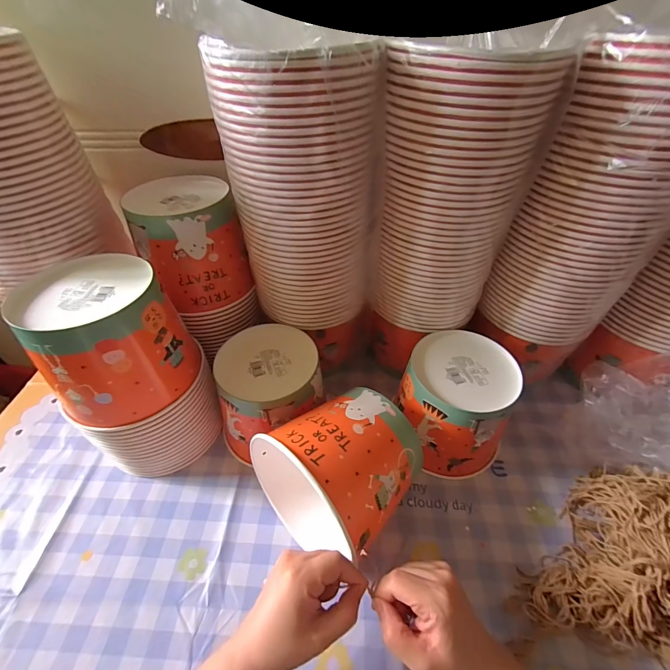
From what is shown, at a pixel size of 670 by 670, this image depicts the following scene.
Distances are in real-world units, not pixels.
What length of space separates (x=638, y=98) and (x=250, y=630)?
514 mm

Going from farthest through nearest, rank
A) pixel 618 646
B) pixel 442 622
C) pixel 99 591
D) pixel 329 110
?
pixel 99 591 → pixel 618 646 → pixel 329 110 → pixel 442 622

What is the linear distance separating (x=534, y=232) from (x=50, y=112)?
1.808ft

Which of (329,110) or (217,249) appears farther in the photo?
(217,249)

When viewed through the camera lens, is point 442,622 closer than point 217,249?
Yes

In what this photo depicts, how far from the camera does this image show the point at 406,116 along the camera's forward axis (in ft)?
1.013

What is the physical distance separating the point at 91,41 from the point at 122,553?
73.2 centimetres

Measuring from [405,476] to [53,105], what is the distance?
0.559 m

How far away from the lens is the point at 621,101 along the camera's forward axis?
10.82 inches

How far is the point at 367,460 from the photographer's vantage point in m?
0.327

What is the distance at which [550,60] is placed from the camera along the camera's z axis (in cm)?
26.0

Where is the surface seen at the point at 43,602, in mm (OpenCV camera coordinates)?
(-309, 284, 357)

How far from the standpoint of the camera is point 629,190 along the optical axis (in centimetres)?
30.6

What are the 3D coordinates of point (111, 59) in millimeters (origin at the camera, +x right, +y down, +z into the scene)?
(-363, -447, 546)

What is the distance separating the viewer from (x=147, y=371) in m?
0.360

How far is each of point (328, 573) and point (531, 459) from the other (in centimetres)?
34.8

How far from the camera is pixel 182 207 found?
434mm

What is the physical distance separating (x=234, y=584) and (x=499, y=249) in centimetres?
49.8

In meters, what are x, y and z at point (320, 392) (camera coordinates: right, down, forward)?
(-0.019, 0.077, 0.445)

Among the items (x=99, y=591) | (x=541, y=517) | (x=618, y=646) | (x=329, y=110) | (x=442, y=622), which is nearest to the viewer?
(x=442, y=622)

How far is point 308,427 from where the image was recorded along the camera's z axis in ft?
1.127

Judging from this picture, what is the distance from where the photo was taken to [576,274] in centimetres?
37.2
